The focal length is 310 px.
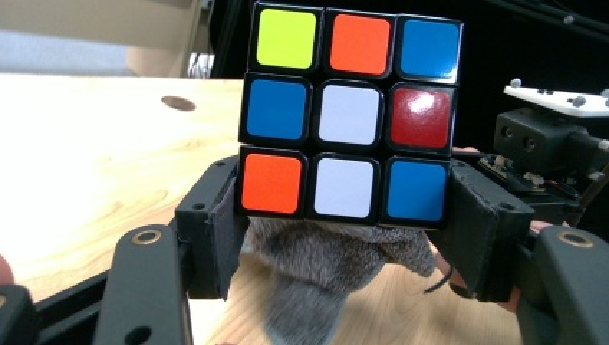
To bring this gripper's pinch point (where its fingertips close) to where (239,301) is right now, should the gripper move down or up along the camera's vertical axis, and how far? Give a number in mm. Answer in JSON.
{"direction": "down", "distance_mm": 85}

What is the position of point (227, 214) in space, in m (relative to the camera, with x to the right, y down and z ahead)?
(-0.021, 0.011, 0.084)

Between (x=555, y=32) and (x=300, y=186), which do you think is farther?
(x=555, y=32)

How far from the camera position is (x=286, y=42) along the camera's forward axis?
8.7 cm

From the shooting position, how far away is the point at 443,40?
86 millimetres

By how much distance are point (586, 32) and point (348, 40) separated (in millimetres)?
1147

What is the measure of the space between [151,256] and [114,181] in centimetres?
25.0

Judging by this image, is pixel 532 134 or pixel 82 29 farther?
pixel 82 29

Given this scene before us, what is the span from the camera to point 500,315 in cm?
32.3

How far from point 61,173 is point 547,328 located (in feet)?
1.054

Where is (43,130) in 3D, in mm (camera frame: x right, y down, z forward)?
(-249, -41, 295)

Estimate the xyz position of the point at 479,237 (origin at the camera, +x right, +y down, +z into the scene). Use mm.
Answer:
(43, 16, 76)

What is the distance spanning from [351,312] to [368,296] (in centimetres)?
2.9

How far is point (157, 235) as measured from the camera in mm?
72

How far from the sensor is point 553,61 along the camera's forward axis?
91.4cm

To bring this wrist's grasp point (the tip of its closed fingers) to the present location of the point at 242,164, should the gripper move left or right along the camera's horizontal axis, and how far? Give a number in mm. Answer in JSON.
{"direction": "left", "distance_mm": 28}

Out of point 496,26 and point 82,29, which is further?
point 82,29

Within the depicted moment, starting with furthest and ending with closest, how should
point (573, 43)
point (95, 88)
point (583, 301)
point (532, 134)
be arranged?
point (573, 43), point (95, 88), point (532, 134), point (583, 301)

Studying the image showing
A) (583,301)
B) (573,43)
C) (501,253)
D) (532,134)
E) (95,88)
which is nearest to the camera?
(583,301)

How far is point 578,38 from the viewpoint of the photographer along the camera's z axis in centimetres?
87.4

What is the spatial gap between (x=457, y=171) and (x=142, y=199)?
257 millimetres

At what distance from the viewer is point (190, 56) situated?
1800 mm

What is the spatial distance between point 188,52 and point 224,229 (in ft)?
6.377

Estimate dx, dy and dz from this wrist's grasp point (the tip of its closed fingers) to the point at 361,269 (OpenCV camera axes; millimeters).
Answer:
(23, 48, 66)

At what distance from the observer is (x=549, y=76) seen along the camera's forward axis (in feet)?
3.047

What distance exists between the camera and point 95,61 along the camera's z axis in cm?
148.8

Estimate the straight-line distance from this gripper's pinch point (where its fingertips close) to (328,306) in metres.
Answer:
0.107
